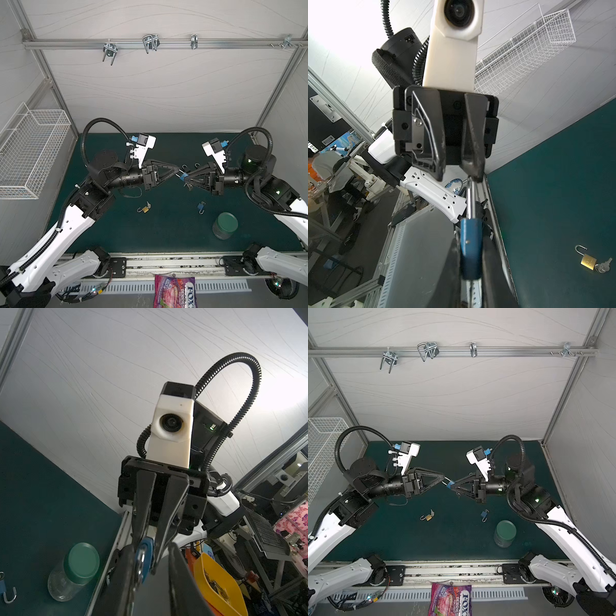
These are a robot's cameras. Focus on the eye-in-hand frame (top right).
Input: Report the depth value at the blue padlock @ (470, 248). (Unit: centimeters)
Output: 8.2 centimeters, roughly.
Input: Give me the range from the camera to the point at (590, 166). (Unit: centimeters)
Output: Estimated at 53.3 centimeters.
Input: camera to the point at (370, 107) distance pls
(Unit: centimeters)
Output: That's 68.8 centimeters.
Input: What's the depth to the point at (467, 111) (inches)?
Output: 5.4 inches or so.
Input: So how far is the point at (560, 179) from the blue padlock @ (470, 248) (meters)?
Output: Looks like 0.583 meters.
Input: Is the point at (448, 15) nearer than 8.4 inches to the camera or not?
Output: yes
